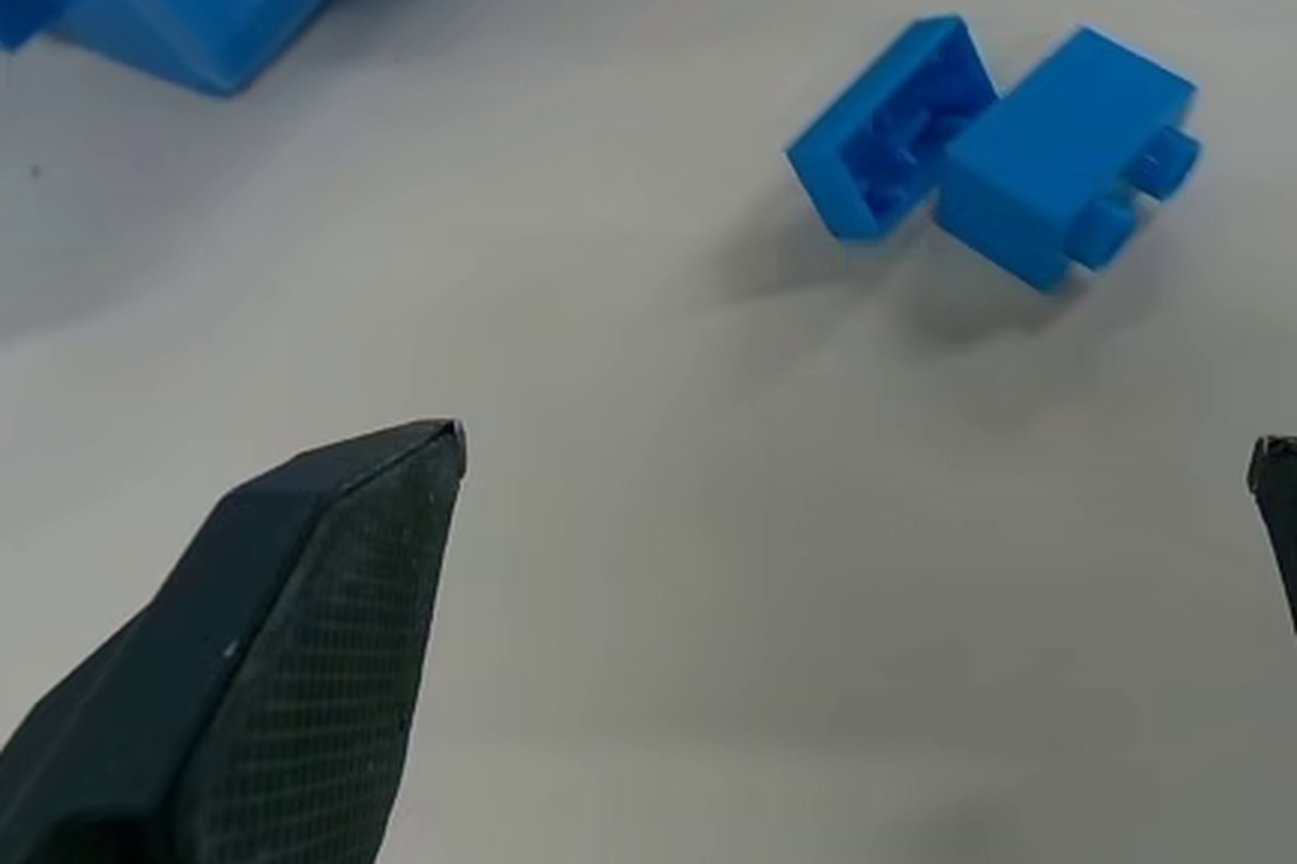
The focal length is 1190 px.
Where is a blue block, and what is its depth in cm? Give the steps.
Position in the image: (868, 159)
Opposite edges: (854, 83), (941, 170)
Size in the image = √((941 − 854)² + (170 − 83)²) = 123 px
Real size ≈ 1.6 cm
Distance = focal length × real size ÷ size in the image = 1190 × 1.6 ÷ 123 = 15.5 cm
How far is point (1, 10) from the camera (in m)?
0.180
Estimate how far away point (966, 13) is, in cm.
18.0
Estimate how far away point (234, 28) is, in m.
0.160
